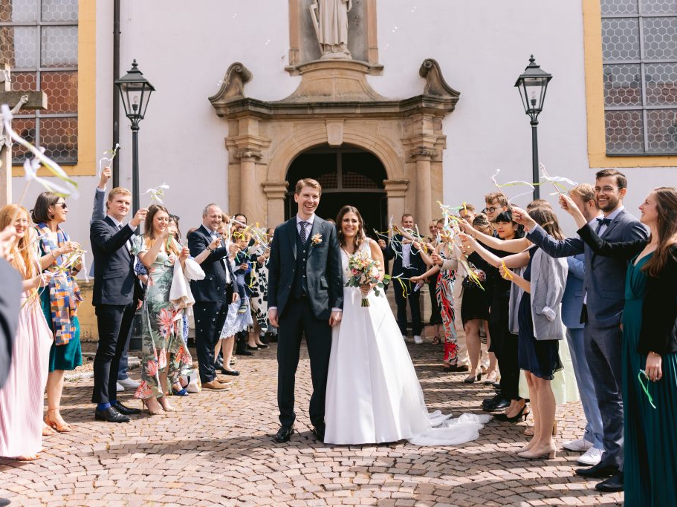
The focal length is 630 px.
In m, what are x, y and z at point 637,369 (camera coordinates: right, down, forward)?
(1.68, 0.65, 3.52)

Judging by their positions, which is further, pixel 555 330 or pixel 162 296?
pixel 162 296

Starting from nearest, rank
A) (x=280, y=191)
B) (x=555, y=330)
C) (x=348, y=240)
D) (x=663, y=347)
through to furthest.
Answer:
(x=663, y=347), (x=555, y=330), (x=348, y=240), (x=280, y=191)

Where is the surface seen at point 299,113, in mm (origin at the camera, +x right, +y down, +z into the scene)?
(-758, -2742, 12306)

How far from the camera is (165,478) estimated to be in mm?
4186

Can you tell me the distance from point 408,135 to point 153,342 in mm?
7777

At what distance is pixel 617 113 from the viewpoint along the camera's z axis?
12.7 meters

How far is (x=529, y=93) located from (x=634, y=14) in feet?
16.7

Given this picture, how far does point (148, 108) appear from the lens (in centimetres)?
1229

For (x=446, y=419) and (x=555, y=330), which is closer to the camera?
(x=555, y=330)

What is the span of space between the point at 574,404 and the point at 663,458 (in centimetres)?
303

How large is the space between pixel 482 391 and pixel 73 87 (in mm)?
10359

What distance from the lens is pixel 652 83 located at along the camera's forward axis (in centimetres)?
1281

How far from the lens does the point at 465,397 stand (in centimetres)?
665

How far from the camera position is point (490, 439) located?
511cm

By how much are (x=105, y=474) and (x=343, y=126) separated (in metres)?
9.28

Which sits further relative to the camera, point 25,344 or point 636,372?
point 25,344

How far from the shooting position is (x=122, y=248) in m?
5.96

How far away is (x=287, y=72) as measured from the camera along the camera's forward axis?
41.0 ft

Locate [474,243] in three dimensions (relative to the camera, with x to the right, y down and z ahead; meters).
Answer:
(1.05, -0.08, 4.83)

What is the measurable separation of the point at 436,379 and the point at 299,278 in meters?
3.11

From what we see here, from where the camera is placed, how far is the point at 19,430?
4.56 m

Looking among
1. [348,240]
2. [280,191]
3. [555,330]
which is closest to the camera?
[555,330]
